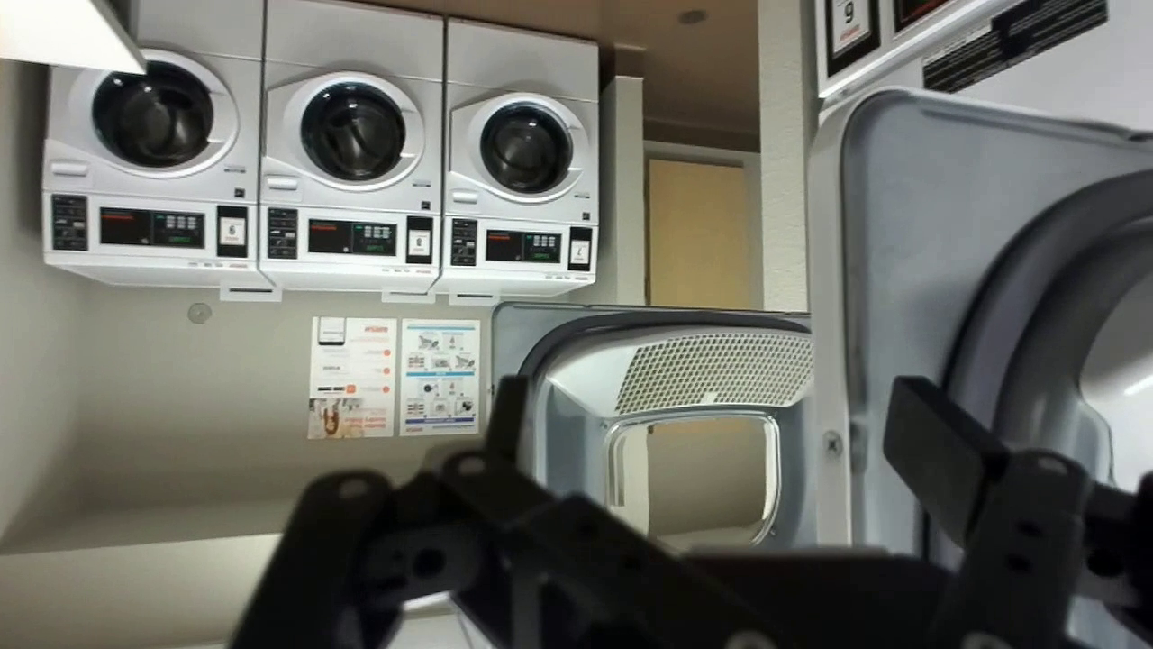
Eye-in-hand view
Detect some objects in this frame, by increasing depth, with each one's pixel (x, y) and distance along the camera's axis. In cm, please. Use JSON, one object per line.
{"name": "open white dryer", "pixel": [1001, 258], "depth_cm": 19.3}
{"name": "white front-load washing machine", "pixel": [149, 178], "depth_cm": 289.9}
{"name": "white front-load washing machine", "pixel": [351, 187], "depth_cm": 297.7}
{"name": "white instruction poster", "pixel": [352, 387], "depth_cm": 316.4}
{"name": "white instruction poster", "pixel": [440, 386], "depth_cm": 325.5}
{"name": "white front-load washing machine", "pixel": [522, 179], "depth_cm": 333.5}
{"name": "tan door", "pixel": [703, 474], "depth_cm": 341.4}

